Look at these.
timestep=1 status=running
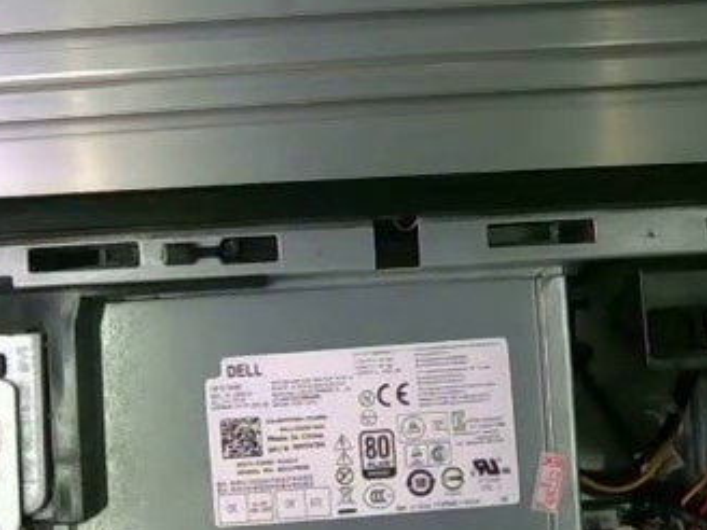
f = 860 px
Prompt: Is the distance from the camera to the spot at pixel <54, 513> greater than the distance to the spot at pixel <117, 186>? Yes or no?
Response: No

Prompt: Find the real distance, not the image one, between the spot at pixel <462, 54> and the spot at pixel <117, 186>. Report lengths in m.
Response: Roughly 0.17 m

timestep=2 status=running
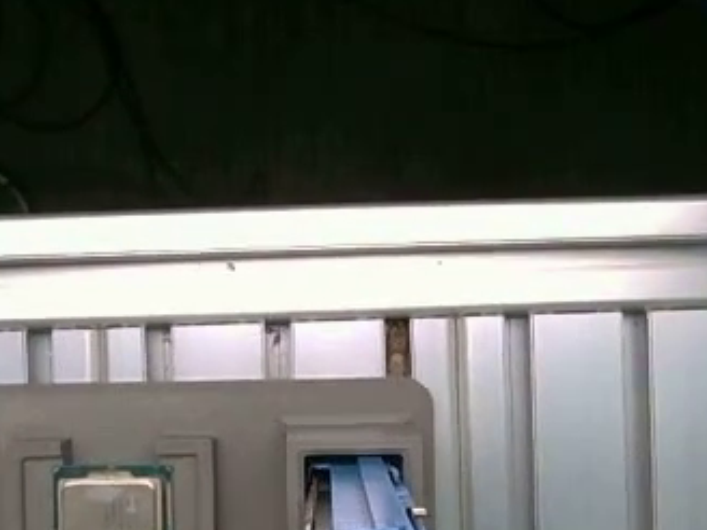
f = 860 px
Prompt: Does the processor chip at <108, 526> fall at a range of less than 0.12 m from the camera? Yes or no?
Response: No

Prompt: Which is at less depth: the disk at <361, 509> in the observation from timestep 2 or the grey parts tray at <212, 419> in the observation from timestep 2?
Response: The disk

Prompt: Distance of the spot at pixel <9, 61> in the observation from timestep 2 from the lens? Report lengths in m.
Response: Roughly 1.13 m

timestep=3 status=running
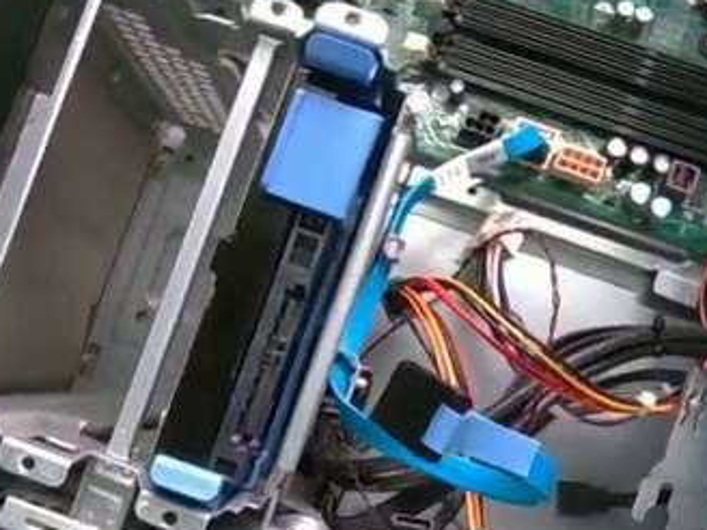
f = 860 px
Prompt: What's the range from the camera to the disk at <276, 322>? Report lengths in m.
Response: Roughly 0.20 m

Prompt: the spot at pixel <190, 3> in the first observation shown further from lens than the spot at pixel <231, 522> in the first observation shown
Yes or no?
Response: Yes

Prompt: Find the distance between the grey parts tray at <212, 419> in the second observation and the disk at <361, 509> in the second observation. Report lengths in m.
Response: Roughly 0.10 m

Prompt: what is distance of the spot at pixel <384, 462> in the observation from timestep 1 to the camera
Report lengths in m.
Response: Roughly 0.21 m

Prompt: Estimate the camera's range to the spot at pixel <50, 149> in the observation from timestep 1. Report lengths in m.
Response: Roughly 0.38 m

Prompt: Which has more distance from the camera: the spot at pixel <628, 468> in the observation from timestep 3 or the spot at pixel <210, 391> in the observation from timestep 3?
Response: The spot at pixel <628, 468> in the observation from timestep 3

